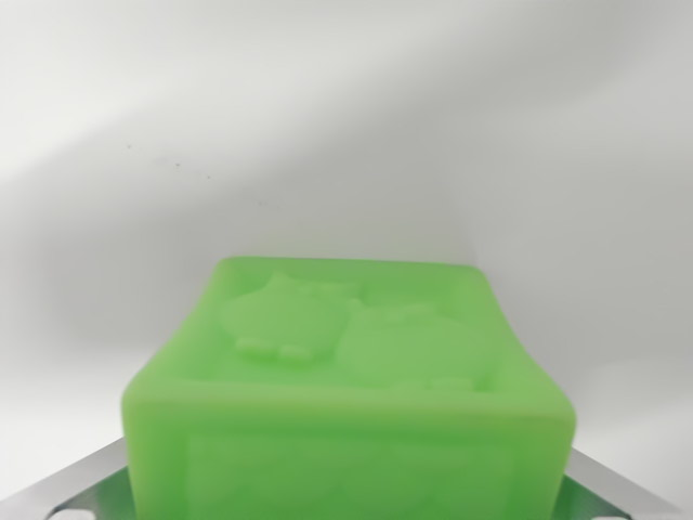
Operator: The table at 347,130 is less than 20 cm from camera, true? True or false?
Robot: True.
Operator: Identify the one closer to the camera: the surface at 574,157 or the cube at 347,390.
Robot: The cube at 347,390.
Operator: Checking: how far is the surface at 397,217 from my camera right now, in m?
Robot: 0.11 m.
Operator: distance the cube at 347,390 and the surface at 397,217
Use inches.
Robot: 2 in.
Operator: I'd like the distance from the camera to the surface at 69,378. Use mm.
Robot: 120 mm.
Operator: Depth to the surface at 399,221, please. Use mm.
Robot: 109 mm.
